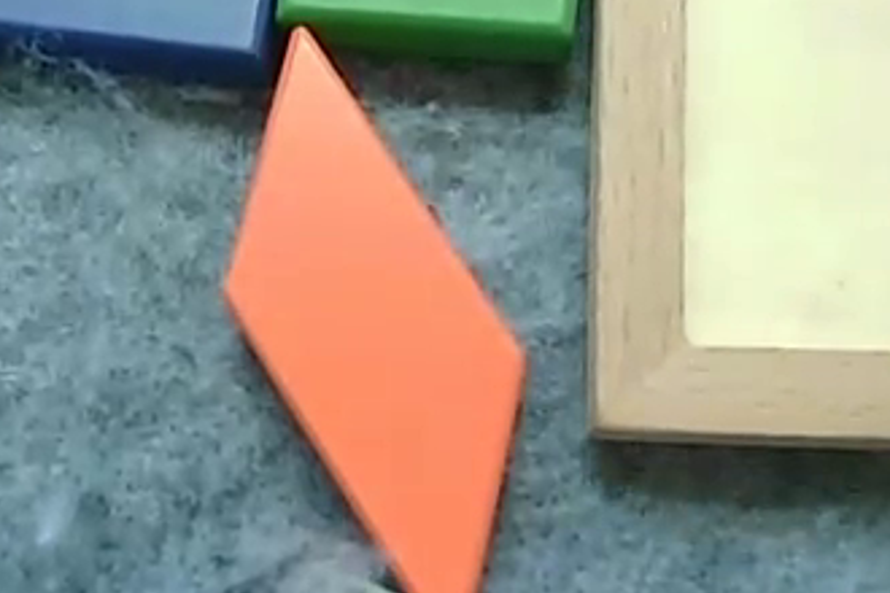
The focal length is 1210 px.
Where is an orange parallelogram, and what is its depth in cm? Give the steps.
Position in the image: (389, 351)
Opposite edges: (284, 392), (470, 272)
Apparent span = sqrt((470 - 284)^2 + (392 - 272)^2) = 221 px
Real span ≈ 2.4 cm
Depth = focal length * real span / apparent span = 1210 * 2.4 / 221 = 13.1 cm
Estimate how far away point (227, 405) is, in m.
0.141
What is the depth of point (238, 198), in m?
0.146
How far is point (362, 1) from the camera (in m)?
0.139
